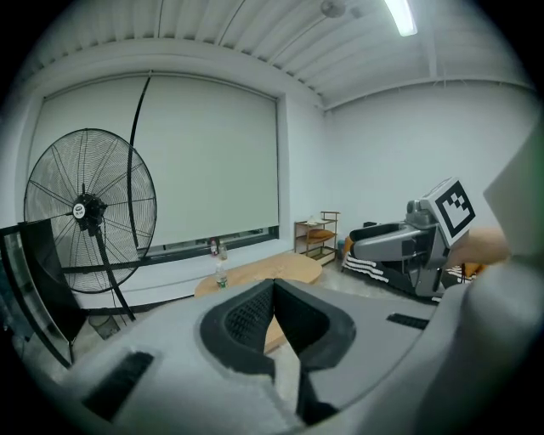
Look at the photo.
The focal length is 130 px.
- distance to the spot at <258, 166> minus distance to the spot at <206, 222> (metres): 0.30
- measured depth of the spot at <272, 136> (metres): 1.69
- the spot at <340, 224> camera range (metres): 2.19
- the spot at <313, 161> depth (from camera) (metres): 1.92
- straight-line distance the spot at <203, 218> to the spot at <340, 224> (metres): 2.19
